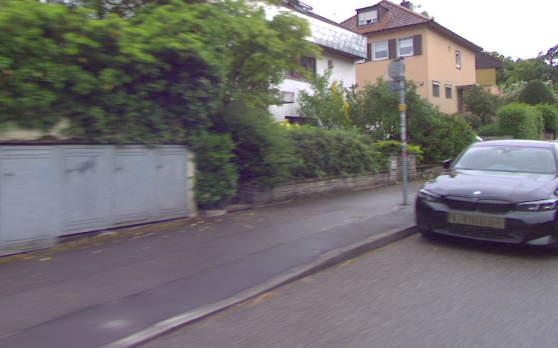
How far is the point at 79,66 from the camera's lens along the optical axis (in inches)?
241

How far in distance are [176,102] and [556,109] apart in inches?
1593

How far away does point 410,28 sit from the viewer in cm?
3542

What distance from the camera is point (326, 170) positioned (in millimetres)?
11909

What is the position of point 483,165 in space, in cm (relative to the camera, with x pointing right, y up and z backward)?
(348, 17, -960)

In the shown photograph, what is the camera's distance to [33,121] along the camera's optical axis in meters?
5.95

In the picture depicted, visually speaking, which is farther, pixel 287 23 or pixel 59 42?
pixel 287 23

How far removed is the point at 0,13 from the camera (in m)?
5.32

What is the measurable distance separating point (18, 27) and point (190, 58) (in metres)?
2.66

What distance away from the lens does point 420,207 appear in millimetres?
7738

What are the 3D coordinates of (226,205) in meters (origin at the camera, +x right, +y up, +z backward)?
(-0.96, -0.54, -9.17)

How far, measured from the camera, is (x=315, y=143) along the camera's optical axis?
1169 cm

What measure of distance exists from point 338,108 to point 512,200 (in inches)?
530

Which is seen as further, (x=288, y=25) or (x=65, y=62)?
(x=288, y=25)

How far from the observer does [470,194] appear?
7.35 metres

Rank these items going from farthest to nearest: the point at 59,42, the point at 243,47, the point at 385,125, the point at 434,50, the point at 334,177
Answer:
the point at 434,50 > the point at 385,125 > the point at 334,177 > the point at 243,47 > the point at 59,42

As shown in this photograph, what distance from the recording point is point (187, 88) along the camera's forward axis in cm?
780

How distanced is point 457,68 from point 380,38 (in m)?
6.42

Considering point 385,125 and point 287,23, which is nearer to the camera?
point 287,23

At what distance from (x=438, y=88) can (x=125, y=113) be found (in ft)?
105

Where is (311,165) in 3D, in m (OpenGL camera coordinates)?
(0.69, 0.20, -11.69)

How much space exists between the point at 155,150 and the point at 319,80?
13528 mm

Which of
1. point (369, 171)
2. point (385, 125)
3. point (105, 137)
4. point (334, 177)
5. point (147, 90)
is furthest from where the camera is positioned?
point (385, 125)
